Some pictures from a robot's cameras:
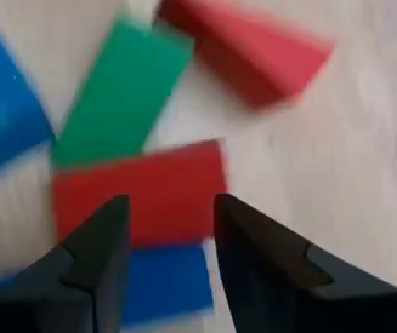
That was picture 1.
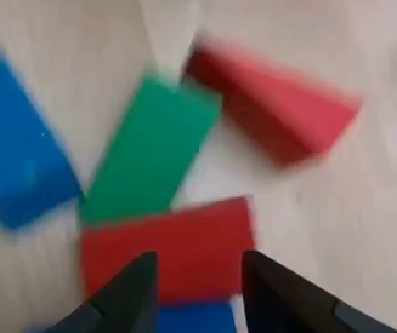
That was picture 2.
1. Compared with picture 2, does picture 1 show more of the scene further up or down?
down
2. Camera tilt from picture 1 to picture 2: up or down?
up
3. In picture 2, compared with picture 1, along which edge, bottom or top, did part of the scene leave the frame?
bottom
